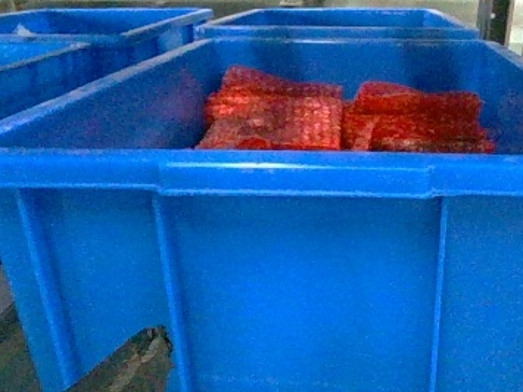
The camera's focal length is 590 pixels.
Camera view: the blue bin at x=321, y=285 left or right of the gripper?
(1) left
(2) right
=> (1)
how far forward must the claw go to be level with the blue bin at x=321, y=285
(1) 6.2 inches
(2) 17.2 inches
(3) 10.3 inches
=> (1)
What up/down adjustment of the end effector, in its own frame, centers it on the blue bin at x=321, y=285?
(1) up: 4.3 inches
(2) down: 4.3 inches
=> (2)
